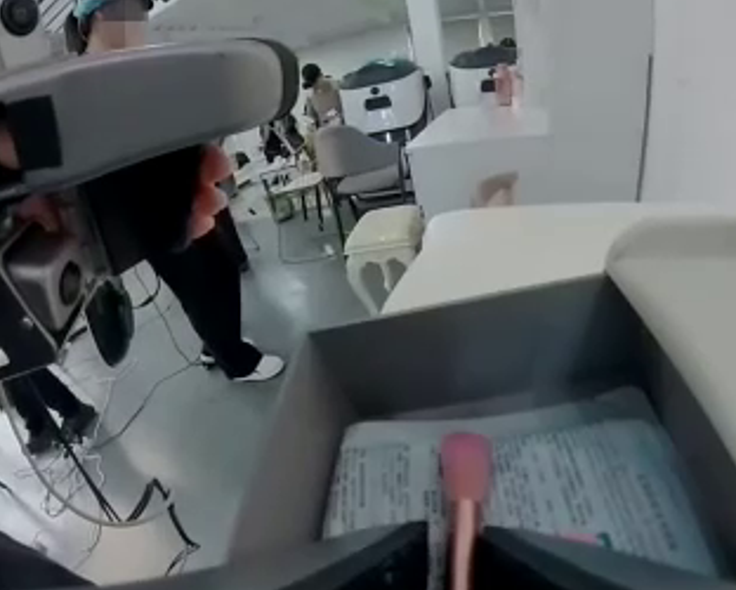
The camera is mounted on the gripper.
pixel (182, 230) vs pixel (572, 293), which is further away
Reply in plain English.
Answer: I'd go with pixel (182, 230).
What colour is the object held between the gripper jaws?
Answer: Pink
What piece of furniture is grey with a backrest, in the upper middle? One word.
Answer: Chair
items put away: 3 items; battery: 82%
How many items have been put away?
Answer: 3 items
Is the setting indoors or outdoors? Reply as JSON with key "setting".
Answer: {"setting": "indoors"}
